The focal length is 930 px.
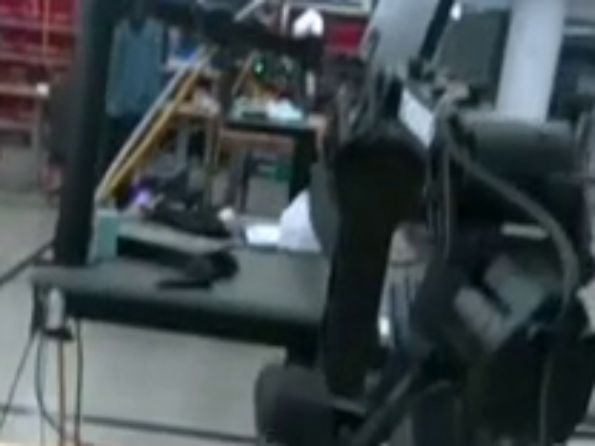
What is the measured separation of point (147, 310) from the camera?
1.175 meters

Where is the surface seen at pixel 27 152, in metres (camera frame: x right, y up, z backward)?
(-1.511, 0.382, -5.178)

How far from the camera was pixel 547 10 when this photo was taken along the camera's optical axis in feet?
16.000

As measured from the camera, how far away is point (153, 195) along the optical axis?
140.9 cm

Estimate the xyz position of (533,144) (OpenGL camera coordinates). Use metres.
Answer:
(0.116, 0.037, -0.473)

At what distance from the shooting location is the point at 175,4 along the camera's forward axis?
126.2cm

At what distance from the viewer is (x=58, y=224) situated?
1.245 metres

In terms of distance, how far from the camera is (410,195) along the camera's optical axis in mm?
728

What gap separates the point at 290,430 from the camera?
0.802m

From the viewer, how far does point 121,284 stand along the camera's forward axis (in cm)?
119.6

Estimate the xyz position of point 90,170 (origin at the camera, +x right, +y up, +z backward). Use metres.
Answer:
(-0.277, 0.068, -1.240)

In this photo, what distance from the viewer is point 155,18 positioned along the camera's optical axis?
1.253 m
